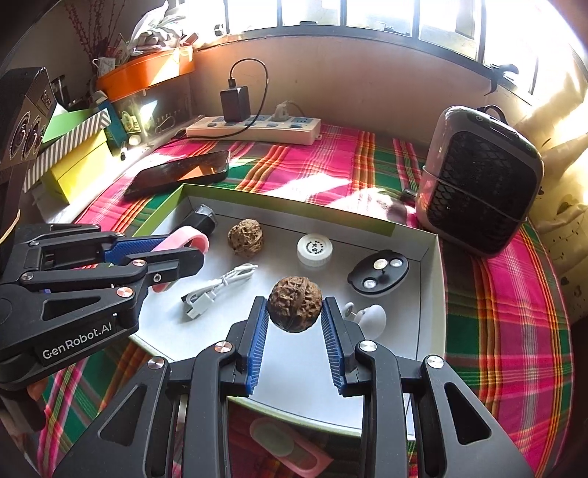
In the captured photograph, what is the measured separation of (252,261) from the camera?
0.18 metres

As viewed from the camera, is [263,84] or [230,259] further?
[263,84]

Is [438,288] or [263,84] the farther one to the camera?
[263,84]

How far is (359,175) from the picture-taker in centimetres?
27.3

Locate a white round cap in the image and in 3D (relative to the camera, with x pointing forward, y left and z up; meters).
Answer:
[314, 248], at (0.166, -0.016, -0.002)

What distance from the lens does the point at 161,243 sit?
0.413ft

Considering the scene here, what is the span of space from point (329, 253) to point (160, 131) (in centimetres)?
52.4

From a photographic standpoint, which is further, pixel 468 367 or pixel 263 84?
pixel 263 84

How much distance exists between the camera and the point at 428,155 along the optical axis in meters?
0.17

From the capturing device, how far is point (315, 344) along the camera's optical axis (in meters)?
0.14

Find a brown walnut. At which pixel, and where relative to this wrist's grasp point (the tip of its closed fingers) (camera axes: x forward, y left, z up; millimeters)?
(295, 303), offset (-24, 0, 9)

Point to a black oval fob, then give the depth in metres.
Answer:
(379, 273), 0.150 metres

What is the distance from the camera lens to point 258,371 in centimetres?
8.0

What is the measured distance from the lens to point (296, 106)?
37.9cm

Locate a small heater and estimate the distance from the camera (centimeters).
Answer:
(481, 180), 13.2 centimeters

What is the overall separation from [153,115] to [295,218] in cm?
47.7

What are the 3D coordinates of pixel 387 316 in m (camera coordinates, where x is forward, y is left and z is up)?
(0.147, -0.068, -0.050)

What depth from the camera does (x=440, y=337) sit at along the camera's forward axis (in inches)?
4.11

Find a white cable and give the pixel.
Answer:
[217, 287]

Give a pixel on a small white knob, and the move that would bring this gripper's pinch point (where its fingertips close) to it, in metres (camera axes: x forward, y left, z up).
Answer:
(371,318), offset (-0.004, -0.046, -0.007)

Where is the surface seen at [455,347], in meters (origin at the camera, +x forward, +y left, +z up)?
(0.127, -0.124, -0.076)

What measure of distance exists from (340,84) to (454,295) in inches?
16.51

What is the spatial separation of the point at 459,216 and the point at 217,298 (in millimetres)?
218
